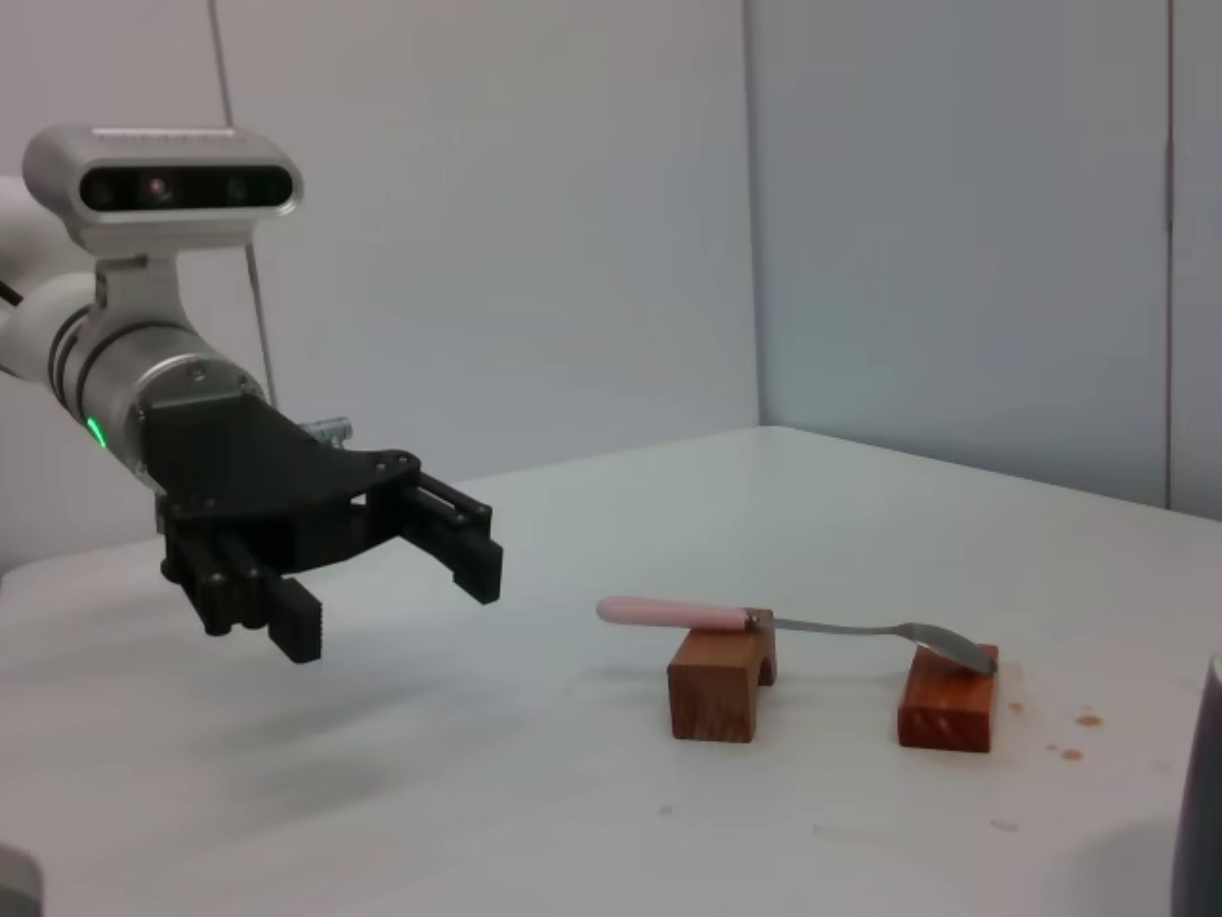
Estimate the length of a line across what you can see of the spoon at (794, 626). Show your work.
Physical size: about 14.6 cm
Edge pixels: (600, 600), (988, 653)
Size in the image = sqrt((988 - 600)^2 + (653 - 600)^2) = 392 px
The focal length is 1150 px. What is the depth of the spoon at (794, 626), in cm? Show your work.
Depth = focal length * physical size / size in the image = 1150 * 14.6 / 392 = 42.8 cm
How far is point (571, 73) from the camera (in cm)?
85.9
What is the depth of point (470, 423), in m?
0.879
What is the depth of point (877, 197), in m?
0.829
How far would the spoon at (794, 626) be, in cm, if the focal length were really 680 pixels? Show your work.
Depth = focal length * physical size / size in the image = 680 * 14.6 / 392 = 25.3 cm
